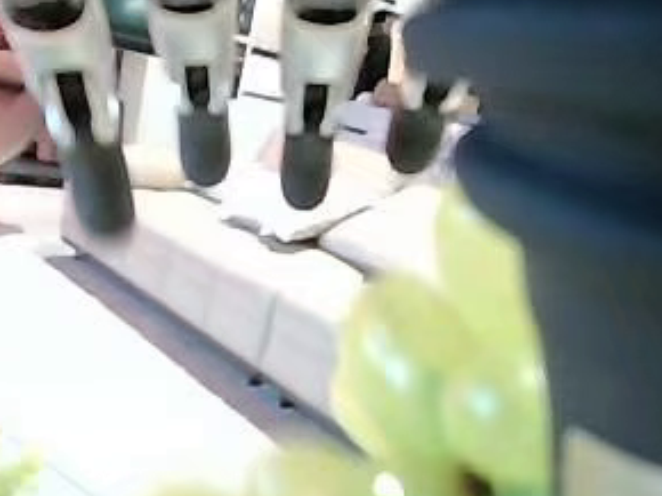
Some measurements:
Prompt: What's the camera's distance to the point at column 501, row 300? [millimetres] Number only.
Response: 104

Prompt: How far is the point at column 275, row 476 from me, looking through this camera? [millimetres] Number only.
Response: 104

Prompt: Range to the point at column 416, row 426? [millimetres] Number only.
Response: 101

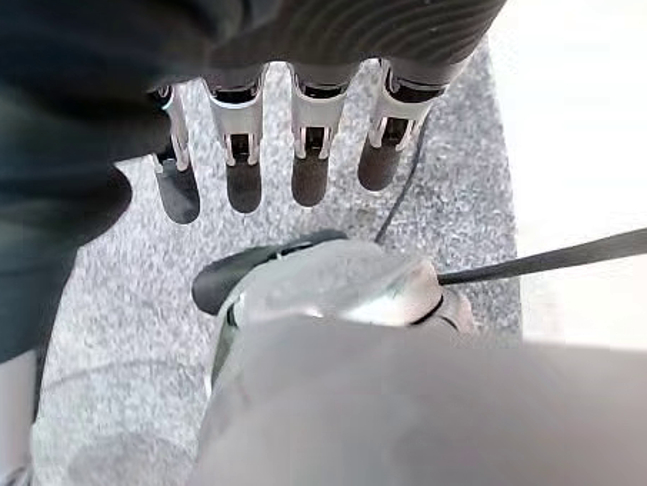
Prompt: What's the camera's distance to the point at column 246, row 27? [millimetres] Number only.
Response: 69

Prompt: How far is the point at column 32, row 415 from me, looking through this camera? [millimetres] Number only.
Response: 69

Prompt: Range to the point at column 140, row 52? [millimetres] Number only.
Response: 51

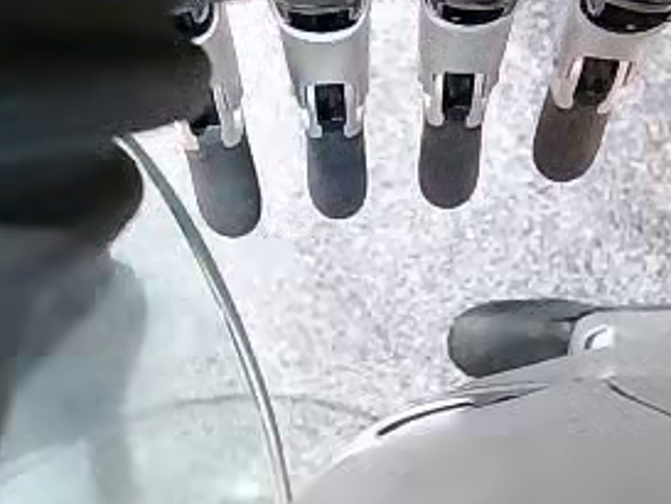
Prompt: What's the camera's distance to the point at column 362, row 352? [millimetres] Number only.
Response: 673

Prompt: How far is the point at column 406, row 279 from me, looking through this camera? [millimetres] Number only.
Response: 673

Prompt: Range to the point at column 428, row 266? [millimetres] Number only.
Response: 671

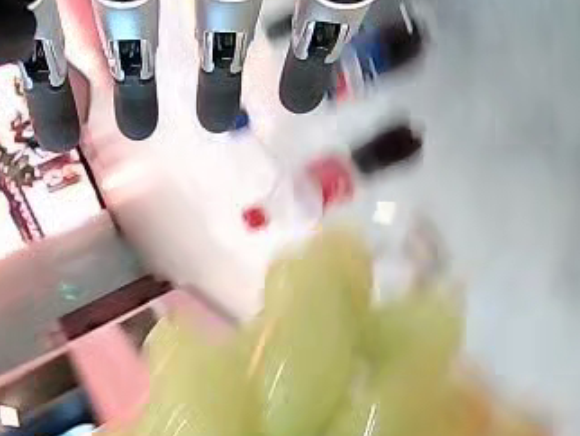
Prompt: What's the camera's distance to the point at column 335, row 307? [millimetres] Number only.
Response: 101

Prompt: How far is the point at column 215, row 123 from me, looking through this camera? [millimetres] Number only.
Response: 191

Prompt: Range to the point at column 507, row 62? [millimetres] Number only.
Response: 571

